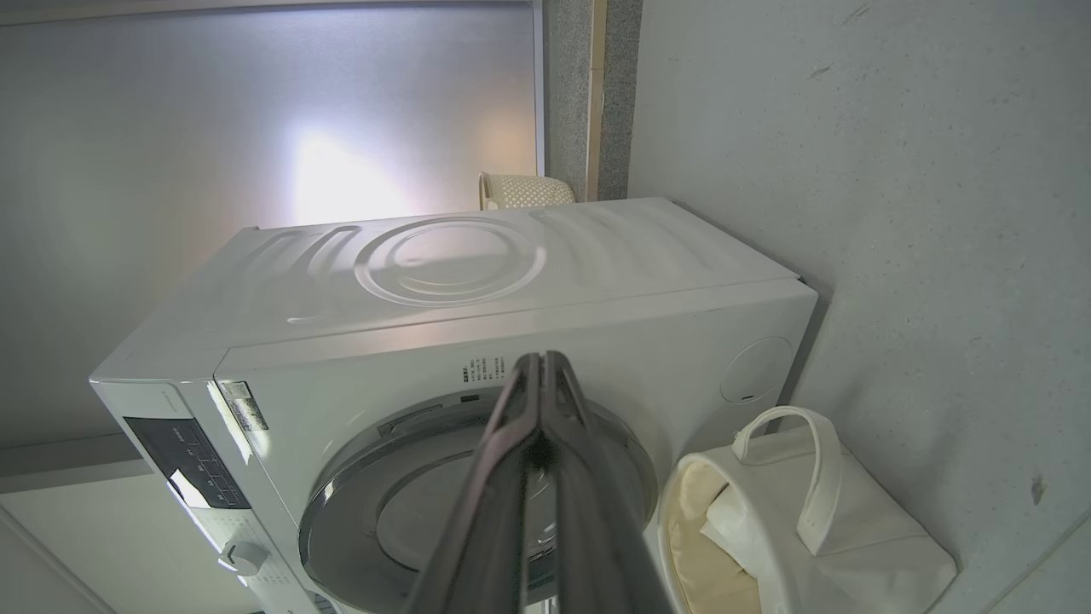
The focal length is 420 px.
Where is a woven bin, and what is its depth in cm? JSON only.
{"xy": [520, 189], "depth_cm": 113.5}
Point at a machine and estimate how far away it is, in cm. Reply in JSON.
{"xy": [597, 281], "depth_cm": 56.2}
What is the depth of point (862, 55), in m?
0.482
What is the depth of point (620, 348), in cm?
50.6
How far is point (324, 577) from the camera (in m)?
0.529
